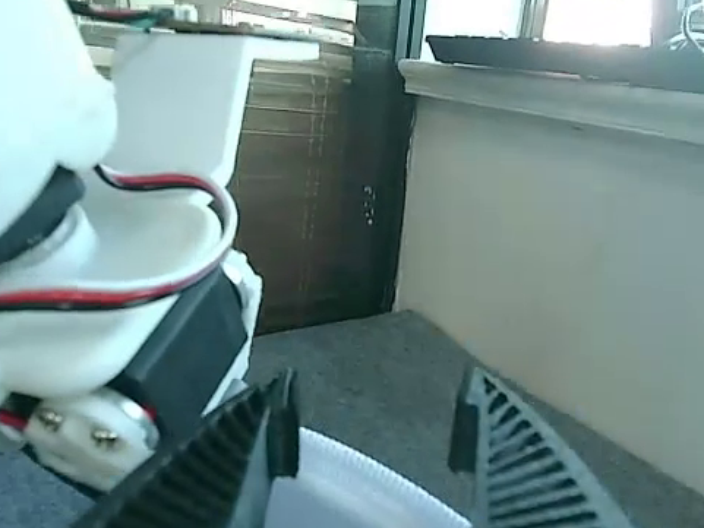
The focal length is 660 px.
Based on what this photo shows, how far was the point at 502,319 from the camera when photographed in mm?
627

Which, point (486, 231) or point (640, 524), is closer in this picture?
point (640, 524)

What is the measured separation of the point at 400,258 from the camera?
0.757 meters

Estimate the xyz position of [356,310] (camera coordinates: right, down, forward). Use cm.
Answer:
(0.5, 5.4, 75.4)

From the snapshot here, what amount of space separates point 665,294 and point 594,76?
0.548 ft

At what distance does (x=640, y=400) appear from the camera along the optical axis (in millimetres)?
510

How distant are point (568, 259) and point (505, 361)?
0.419 ft

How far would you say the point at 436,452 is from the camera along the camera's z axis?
49.8cm

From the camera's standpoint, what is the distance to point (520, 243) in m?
0.598

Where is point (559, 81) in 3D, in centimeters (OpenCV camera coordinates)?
(16.2, -14.3, 51.6)

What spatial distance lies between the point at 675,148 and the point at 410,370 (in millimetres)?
296

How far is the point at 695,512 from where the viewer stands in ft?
1.488

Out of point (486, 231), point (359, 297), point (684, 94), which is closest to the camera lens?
point (684, 94)

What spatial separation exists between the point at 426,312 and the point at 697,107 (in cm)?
36.6

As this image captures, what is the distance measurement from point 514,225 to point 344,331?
21.1cm

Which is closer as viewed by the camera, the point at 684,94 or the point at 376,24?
the point at 684,94

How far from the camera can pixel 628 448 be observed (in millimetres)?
523

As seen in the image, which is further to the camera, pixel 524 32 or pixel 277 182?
pixel 524 32

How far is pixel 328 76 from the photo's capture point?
65.8 centimetres

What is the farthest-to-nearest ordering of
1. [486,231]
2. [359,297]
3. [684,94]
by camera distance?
[359,297], [486,231], [684,94]

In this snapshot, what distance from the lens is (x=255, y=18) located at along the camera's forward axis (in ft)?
2.095

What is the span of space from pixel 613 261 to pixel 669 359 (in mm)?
83

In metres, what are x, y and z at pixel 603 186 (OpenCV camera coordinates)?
(0.197, -0.061, 0.517)
